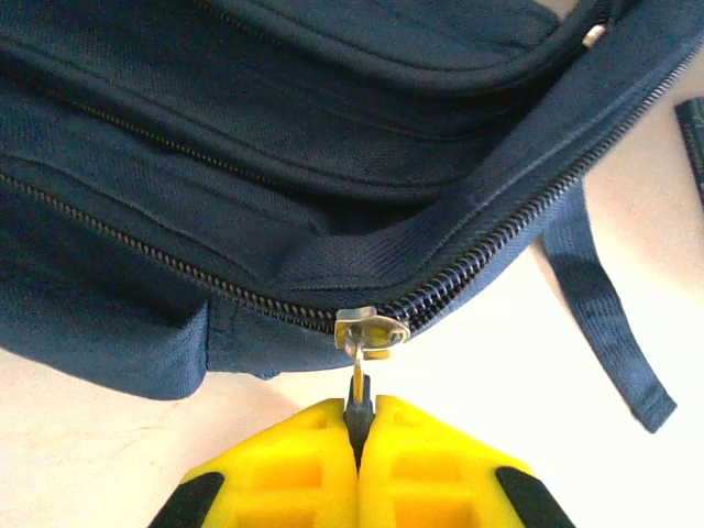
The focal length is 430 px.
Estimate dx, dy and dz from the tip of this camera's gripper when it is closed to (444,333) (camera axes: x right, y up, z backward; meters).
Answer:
(0.043, 0.001, -0.116)

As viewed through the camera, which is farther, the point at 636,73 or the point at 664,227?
the point at 664,227

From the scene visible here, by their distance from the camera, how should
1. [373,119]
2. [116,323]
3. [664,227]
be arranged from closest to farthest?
[116,323], [373,119], [664,227]

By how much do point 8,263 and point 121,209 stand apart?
0.052 meters

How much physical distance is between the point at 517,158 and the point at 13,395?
0.640 feet

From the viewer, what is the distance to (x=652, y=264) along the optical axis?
24.7cm

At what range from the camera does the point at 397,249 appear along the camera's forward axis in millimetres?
106

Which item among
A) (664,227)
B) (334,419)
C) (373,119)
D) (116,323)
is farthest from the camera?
(664,227)

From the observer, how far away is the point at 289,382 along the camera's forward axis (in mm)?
189

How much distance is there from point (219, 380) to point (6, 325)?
77 millimetres

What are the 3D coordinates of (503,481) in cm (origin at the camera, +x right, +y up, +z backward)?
(2.1, -3.1, -6.0)

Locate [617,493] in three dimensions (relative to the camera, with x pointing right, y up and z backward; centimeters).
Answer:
(13.5, -11.7, -21.7)

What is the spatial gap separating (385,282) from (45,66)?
172mm

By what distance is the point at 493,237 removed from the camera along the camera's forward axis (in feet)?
0.321

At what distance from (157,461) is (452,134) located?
19.0 cm

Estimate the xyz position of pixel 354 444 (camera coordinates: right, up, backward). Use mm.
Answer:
(0, -31, -73)

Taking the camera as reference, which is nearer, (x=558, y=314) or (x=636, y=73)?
(x=636, y=73)

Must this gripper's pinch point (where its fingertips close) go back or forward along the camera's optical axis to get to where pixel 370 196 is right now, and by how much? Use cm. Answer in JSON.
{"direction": "forward", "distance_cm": 8.8}

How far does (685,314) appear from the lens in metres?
0.247

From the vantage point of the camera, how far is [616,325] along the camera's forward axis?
232mm

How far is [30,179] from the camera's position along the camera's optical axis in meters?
0.142

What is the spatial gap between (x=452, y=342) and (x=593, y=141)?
0.403 feet

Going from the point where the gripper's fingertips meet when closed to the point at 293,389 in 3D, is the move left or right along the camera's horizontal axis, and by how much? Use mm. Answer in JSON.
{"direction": "left", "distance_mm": 28}

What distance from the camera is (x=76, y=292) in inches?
6.15

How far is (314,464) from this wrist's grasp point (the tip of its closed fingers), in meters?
0.024

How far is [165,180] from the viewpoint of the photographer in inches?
6.31

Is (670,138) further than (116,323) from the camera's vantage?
Yes
